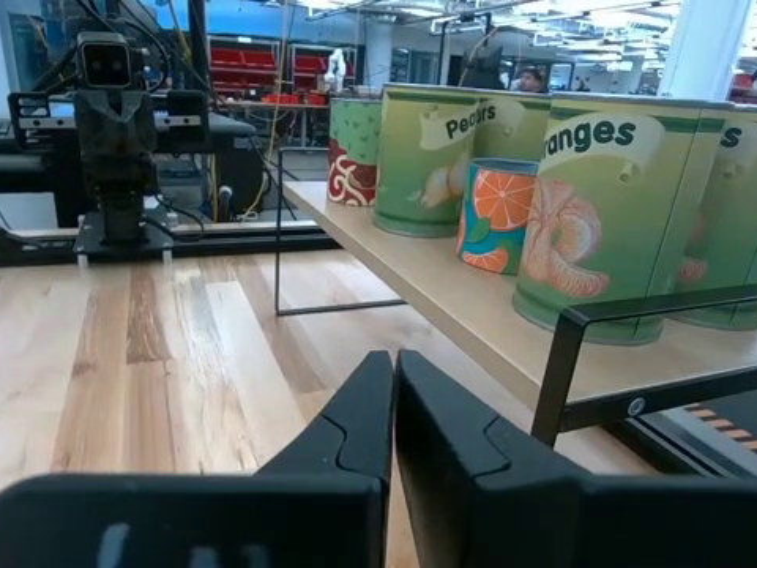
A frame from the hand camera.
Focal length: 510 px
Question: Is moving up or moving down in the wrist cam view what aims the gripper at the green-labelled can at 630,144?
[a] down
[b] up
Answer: b

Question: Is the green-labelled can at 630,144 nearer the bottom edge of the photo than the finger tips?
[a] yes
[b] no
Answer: b

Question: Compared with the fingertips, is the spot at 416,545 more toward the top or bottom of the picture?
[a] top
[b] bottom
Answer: b

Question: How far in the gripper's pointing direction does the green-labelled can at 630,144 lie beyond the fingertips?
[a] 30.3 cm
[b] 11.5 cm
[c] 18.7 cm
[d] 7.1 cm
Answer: b

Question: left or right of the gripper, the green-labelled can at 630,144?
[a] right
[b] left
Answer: a

